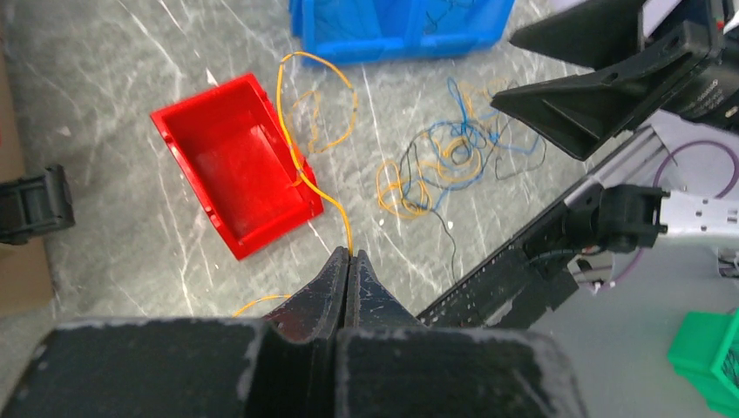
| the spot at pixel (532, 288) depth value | 0.573 metres |
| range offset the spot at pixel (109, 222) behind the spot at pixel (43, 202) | 0.127 metres |
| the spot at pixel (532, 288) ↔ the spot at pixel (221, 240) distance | 0.454 metres |
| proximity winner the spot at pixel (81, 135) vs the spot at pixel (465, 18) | The spot at pixel (81, 135) |
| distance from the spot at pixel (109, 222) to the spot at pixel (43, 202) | 0.133 metres |
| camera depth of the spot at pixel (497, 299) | 0.556 metres |
